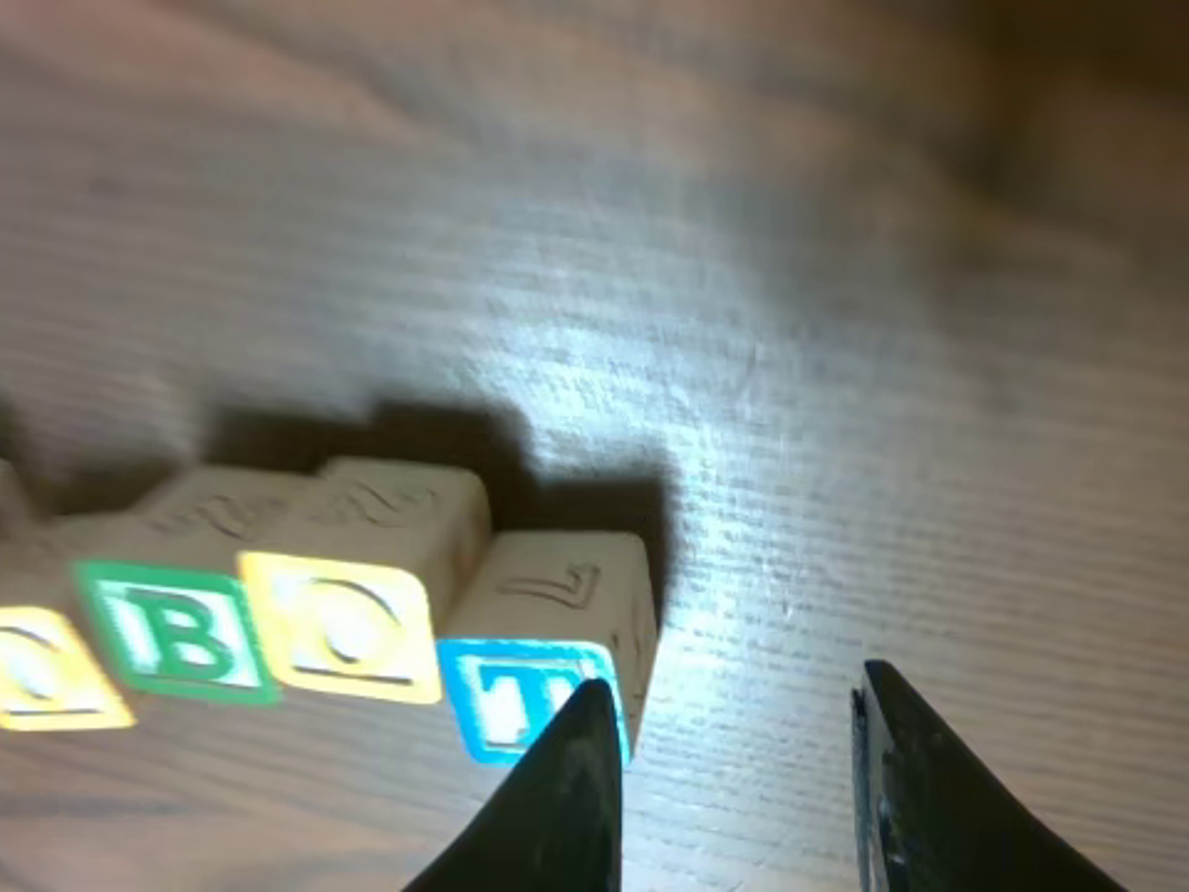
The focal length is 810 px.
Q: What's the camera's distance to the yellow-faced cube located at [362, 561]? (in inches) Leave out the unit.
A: 5.0
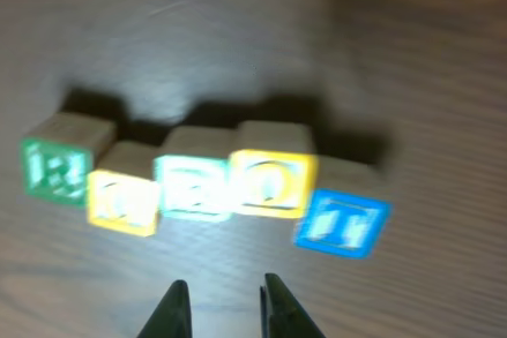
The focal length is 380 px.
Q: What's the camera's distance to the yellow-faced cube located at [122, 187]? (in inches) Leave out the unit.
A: 6.2
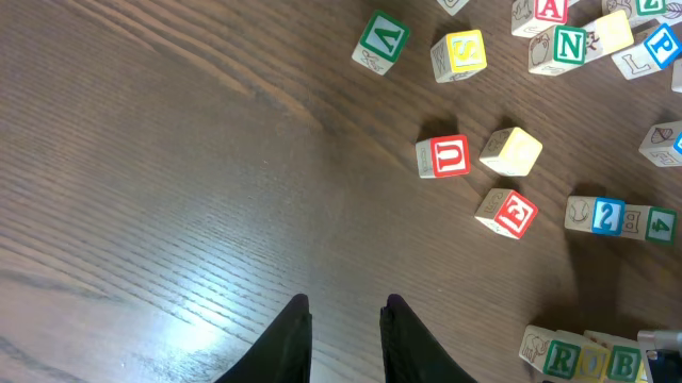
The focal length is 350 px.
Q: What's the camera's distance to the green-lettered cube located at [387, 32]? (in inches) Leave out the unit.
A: 9.9
